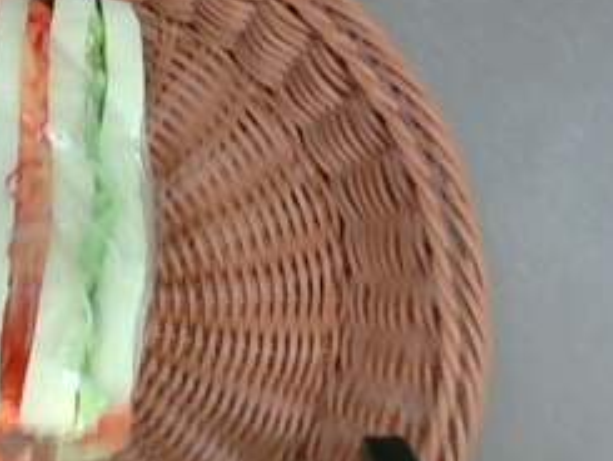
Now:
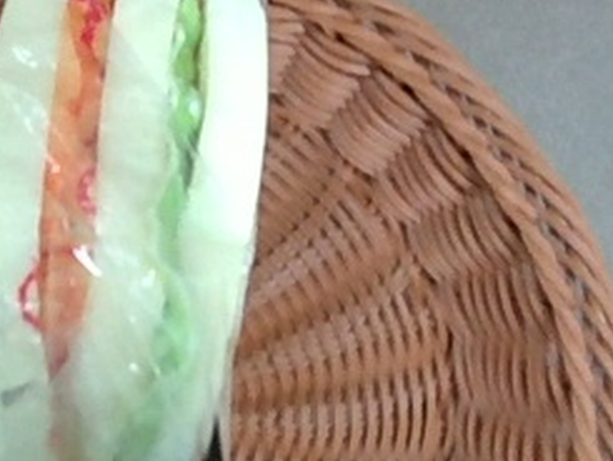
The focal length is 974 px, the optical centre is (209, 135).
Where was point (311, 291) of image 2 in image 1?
[225, 185]
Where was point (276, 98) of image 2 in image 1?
[190, 29]
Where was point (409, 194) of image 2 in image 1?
[302, 101]
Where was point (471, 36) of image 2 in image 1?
out of view
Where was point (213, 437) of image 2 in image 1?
on the gripper
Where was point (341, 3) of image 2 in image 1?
out of view
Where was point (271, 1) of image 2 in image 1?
out of view
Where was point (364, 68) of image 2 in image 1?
out of view
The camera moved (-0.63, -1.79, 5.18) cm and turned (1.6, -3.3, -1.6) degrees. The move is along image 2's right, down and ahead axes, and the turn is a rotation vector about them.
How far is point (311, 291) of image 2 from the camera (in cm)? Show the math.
Same point in image 1: (225, 185)
Lens distortion: small
Without the rotation = (225, 185) rotated by (-1.6, 3.3, 1.6) degrees = (280, 214)
Disparity in y = 214 - 291 = -77 px
Pixels from centre = 214 - 135 = 79 px
Depth = (focal length · move down - pixels from centre · move ahead) / disparity = (974 · (-1.79) - 79 · 5.18) / (-77) = (-1743.46 - 409.22) / (-77) = -2152.68 / (-77) = 28.0 cm
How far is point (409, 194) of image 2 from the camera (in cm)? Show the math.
Same point in image 1: (302, 101)
Lens distortion: small
Without the rotation = (302, 101) rotated by (-1.6, 3.3, 1.6) degrees = (359, 131)
Disparity in y = 131 - 194 = -63 px
Pixels from centre = 131 - 135 = -4 px
Depth = (focal length · move down - pixels from centre · move ahead) / disparity = (974 · (-1.79) - (-4) · 5.18) / (-63) = (-1743.46 - (-20.72)) / (-63) = -1722.74 / (-63) = 27.3 cm
